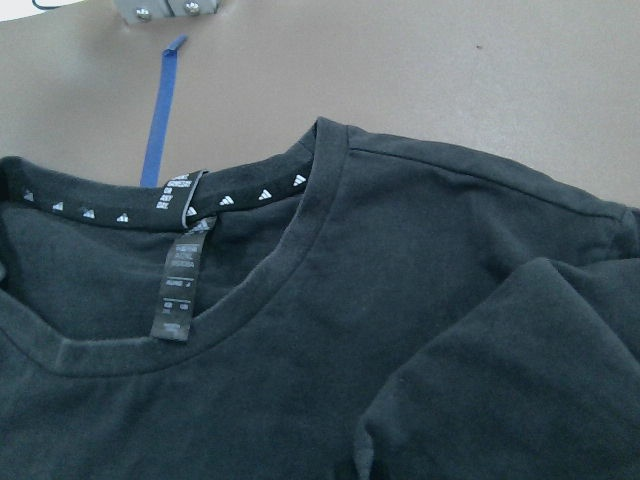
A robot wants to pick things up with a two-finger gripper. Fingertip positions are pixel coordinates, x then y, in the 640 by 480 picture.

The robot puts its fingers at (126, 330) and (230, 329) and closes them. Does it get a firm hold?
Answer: No

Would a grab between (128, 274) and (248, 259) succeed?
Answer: Yes

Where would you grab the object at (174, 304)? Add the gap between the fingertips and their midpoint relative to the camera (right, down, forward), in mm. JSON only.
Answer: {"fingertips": [[138, 281], [229, 287]], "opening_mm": 45, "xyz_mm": [-64, 21, 213]}

